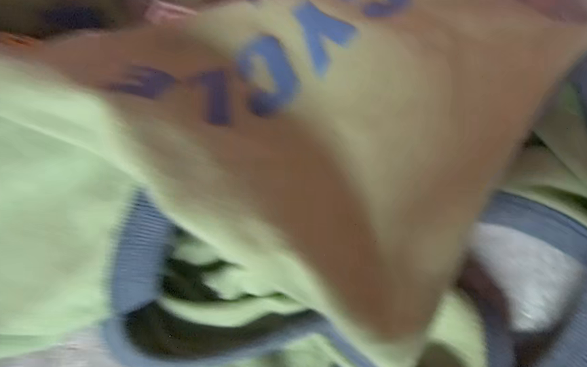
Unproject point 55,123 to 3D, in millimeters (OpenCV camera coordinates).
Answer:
(-70, -18, 163)

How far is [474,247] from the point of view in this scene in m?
0.176

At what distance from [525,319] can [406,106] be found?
97 millimetres

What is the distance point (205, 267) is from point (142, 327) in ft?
0.097

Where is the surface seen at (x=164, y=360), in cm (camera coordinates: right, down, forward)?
(-4.5, 6.2, 19.7)

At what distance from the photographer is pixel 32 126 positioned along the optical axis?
16.7 cm

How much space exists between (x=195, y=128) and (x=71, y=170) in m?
0.064

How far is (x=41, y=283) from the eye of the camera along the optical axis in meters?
0.203

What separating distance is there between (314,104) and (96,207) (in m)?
0.090

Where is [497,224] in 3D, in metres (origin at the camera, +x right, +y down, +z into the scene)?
(0.081, 0.016, 0.170)

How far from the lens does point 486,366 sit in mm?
158

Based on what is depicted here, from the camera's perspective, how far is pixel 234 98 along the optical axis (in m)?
0.157

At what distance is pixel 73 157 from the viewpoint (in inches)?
7.34

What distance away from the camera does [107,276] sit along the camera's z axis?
0.189m

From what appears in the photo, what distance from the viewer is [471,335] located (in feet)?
0.530

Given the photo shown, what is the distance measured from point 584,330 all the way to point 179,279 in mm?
153

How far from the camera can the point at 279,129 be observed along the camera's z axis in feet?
0.490
